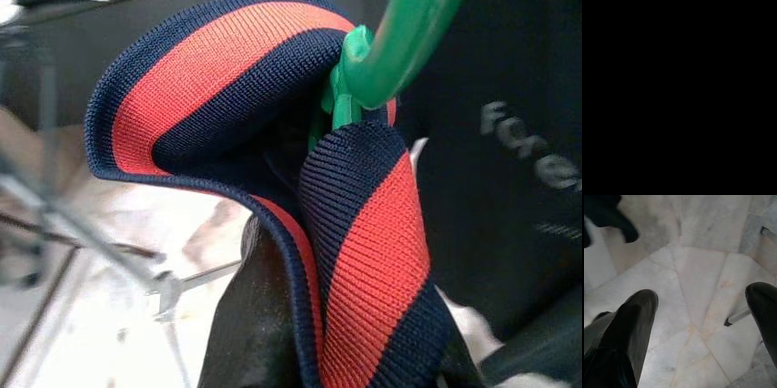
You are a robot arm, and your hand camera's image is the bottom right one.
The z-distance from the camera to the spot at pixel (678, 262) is 0.60 metres.
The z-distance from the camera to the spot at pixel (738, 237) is 0.61 metres.
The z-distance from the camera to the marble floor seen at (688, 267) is 0.61 metres.
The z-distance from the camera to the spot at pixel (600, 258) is 0.57 metres.
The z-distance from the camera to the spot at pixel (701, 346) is 0.65 metres.
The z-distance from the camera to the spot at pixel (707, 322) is 0.64 metres.
